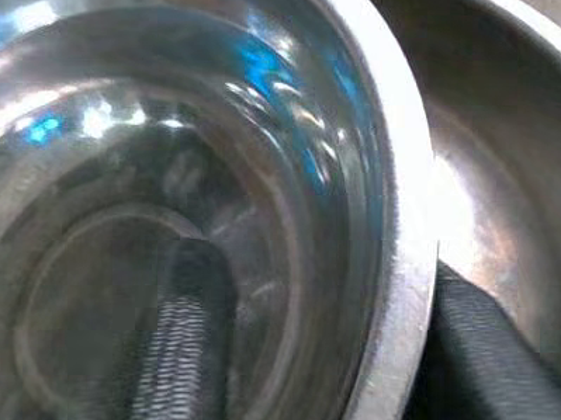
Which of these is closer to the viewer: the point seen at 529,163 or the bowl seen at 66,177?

The point seen at 529,163.

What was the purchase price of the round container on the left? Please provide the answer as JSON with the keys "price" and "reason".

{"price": null, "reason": "The purchase price cannot be determined from the photograph."}

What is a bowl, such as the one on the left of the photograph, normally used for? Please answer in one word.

Holding

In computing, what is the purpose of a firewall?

Filtering network traffic

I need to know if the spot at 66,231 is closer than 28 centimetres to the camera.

Yes.

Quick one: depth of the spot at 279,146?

12 centimetres.

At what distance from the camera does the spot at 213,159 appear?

14 centimetres.

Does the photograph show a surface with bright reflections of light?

Yes, bright reflections of light are visible on the shiny surfaces.

